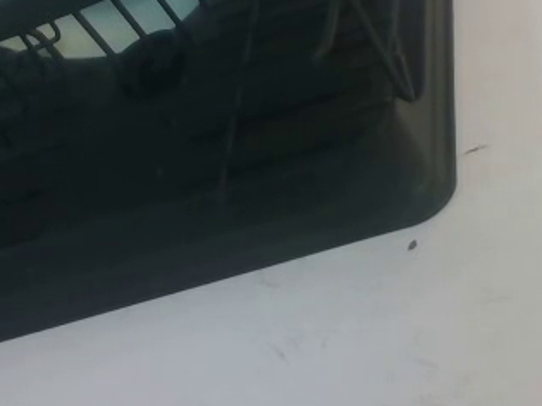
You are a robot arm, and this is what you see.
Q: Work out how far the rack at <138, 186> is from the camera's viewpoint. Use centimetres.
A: Close to 40.4 cm.
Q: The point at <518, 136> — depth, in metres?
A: It's about 0.369 m away.
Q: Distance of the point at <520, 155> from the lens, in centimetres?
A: It's about 36.2 cm away.
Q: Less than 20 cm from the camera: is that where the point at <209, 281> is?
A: no
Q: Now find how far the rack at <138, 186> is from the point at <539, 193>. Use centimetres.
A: Close to 15.3 cm.
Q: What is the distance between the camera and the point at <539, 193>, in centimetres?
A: 34.5 cm.
